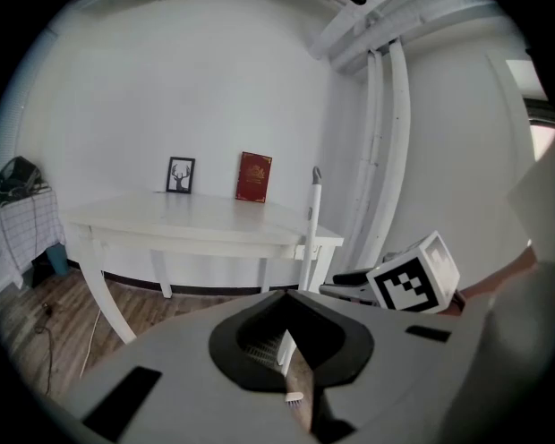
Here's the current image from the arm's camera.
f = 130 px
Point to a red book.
255,178
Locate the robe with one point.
This photo doesn't show any robe.
